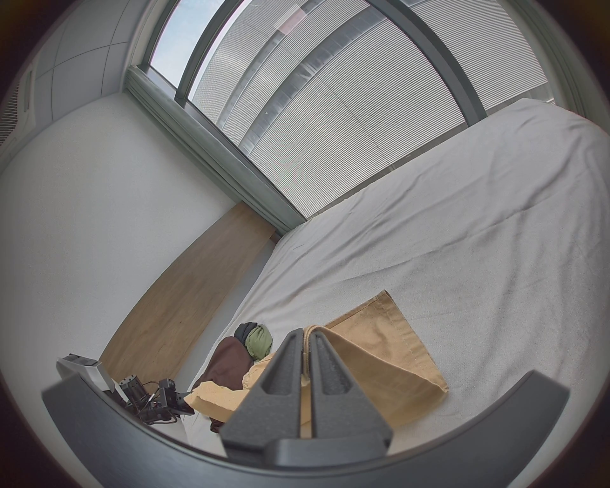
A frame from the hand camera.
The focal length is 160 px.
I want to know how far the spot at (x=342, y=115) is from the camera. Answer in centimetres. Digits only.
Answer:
80.7
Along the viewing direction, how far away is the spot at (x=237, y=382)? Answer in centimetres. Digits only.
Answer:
39.0
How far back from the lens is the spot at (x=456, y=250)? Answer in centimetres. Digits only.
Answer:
26.3
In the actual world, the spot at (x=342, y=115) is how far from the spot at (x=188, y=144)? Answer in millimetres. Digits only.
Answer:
1185
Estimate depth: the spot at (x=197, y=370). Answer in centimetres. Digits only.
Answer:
66.2
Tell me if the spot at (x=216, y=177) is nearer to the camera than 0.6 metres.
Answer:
no
